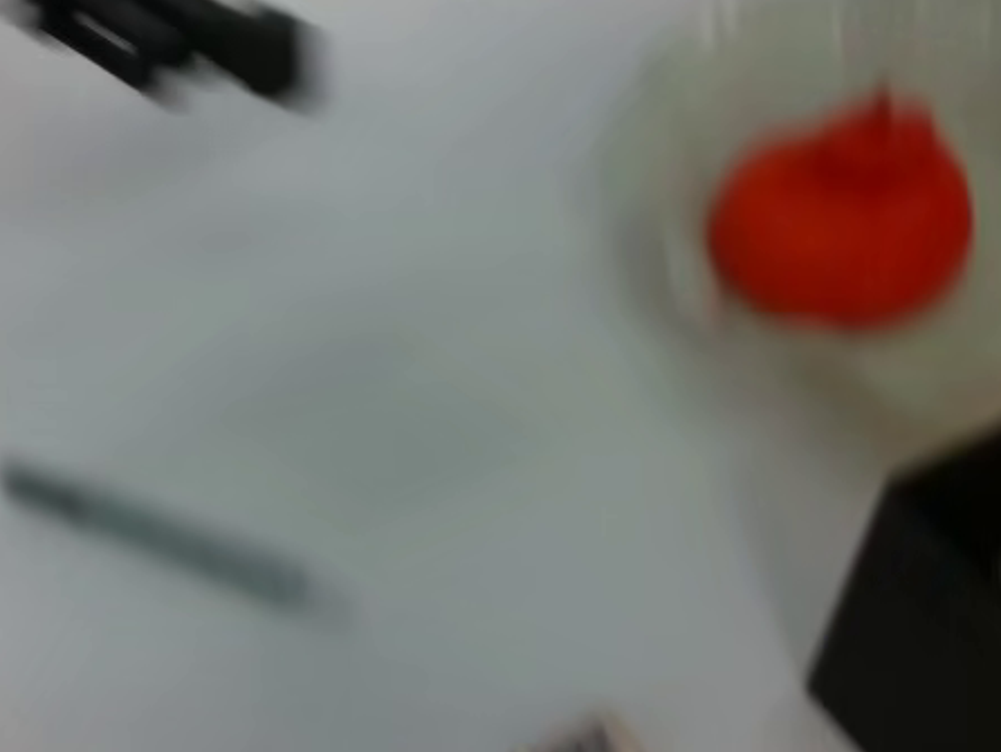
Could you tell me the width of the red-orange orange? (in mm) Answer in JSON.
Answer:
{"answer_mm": 88}
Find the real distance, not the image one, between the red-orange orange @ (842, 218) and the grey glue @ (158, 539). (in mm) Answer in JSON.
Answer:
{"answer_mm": 252}
